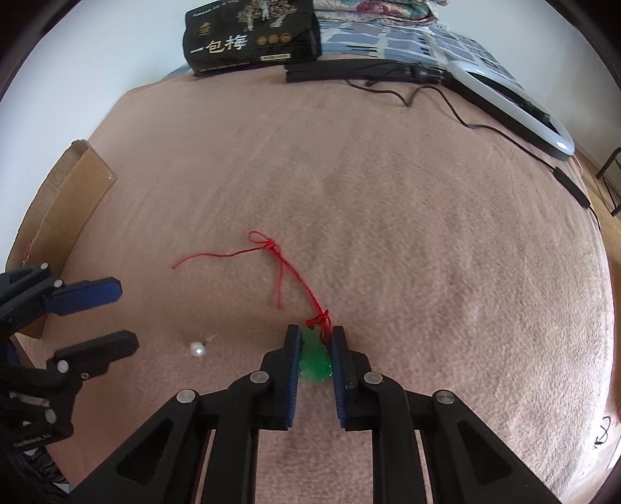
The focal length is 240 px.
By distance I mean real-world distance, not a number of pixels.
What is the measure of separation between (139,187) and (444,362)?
0.302m

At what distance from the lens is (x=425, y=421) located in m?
0.063

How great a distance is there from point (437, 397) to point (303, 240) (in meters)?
0.112

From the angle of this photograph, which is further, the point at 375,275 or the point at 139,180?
the point at 139,180

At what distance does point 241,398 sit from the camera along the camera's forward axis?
0.224ft

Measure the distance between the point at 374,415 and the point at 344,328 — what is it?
0.052 meters

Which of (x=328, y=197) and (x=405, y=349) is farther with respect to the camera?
(x=328, y=197)

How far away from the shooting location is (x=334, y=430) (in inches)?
4.07

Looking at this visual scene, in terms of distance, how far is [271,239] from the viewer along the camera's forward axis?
14.8 cm

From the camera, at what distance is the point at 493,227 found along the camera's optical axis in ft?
0.449

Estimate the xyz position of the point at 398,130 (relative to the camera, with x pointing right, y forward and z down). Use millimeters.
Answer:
(79, 183, -129)

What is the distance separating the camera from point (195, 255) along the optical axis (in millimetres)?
151

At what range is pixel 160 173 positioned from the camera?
0.194 m

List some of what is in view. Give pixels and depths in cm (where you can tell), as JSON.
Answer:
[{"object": "cardboard box", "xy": [66, 202]}, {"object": "green pendant", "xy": [315, 361], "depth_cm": 11.5}, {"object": "red cord", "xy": [280, 264]}, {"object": "pearl earring", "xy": [199, 349], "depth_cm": 12.2}]

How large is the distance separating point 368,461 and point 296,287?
109 mm

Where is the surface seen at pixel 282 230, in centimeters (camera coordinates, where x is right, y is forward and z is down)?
(-1.9, 15.0, -2.5)

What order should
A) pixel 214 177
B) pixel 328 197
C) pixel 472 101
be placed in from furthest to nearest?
pixel 472 101 > pixel 214 177 > pixel 328 197

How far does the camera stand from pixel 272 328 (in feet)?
0.417
